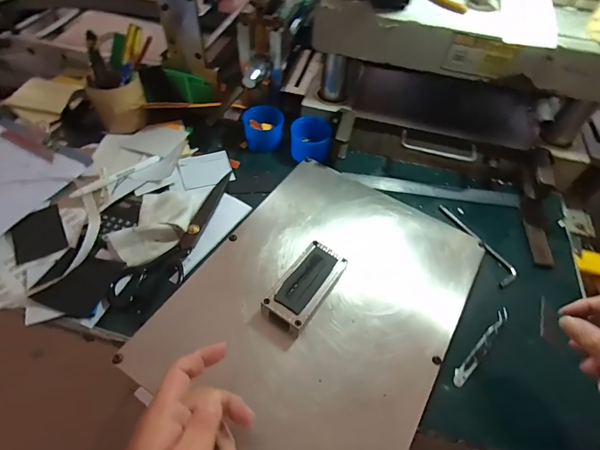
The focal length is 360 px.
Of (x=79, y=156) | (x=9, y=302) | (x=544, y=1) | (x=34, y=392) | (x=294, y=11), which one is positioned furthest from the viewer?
(x=34, y=392)

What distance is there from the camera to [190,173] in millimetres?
561

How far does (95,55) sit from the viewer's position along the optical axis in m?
0.514

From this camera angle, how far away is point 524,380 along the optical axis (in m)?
0.444

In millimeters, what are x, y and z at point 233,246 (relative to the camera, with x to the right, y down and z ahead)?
(-85, 27, 463)

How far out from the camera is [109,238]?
44.4 cm

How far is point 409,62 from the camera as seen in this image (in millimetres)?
507

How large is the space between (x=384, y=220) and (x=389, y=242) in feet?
0.110

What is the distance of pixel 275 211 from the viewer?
1.624ft

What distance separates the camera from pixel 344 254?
0.466m

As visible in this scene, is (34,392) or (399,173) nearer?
(399,173)

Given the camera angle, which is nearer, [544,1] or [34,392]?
[544,1]

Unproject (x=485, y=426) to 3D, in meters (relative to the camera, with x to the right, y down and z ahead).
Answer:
(0.196, 0.213, 0.382)

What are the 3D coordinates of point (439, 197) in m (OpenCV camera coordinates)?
(0.221, -0.044, 0.573)

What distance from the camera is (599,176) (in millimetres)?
591

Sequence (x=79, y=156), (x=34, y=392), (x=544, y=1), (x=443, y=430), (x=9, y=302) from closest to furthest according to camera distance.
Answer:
(x=443, y=430) < (x=9, y=302) < (x=544, y=1) < (x=79, y=156) < (x=34, y=392)

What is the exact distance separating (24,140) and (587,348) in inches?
29.54

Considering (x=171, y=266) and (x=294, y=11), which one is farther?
(x=294, y=11)

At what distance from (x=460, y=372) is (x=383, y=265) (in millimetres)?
149

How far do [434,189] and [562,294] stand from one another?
8.86 inches

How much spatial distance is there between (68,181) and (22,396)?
3.994 ft

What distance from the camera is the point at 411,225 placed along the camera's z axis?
49.7 cm

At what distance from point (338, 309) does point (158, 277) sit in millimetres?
227
